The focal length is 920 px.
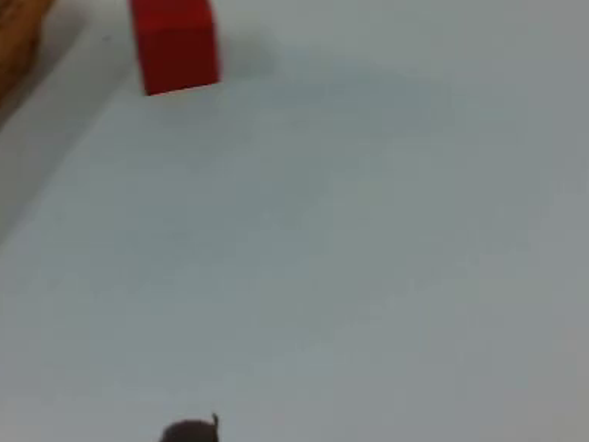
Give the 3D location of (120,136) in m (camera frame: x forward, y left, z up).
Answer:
(0.562, 0.106, 0.052)

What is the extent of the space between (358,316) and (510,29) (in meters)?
0.258

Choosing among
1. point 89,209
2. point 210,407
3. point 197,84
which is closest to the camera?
point 210,407

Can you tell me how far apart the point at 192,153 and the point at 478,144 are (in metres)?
0.170

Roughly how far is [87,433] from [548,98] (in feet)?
1.124

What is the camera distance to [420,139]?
21.98 inches

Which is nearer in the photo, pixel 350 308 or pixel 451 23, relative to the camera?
pixel 350 308

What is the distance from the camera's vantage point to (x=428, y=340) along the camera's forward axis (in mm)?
463

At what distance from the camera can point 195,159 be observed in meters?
0.549

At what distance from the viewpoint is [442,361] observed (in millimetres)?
455

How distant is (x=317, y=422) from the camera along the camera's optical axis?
0.433 metres

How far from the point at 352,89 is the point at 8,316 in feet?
0.835

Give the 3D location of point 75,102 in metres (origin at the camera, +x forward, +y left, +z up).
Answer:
(0.583, 0.138, 0.075)

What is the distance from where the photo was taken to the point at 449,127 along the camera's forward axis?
1.853 ft

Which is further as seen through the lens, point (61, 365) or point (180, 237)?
point (180, 237)

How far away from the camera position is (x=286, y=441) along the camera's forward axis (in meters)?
0.427

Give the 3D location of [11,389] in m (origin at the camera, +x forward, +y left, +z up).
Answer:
(0.446, 0.137, -0.082)

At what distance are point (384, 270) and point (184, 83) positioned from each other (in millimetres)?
189

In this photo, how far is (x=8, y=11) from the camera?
0.538 metres

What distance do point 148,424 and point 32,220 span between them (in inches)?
5.92

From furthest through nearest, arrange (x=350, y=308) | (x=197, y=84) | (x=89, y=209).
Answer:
(x=197, y=84), (x=89, y=209), (x=350, y=308)

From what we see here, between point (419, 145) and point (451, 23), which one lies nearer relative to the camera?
point (419, 145)

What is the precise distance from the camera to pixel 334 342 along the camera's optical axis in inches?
18.23
